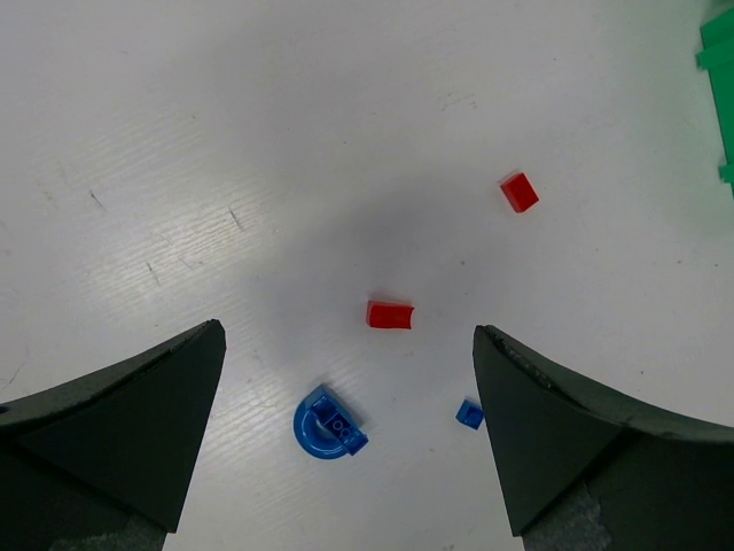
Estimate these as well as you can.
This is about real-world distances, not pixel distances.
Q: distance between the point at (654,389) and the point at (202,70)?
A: That's roughly 41.8 cm.
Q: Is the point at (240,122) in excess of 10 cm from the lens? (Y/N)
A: Y
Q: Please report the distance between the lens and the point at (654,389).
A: I'd say 36.6 cm.
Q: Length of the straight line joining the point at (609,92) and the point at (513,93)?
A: Straight line: 7.8 cm.
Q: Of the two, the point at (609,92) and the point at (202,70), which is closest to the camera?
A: The point at (202,70) is closest.
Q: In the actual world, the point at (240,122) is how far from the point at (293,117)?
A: Roughly 3.4 cm in a straight line.
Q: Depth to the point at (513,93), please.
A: It's roughly 32.1 cm from the lens.
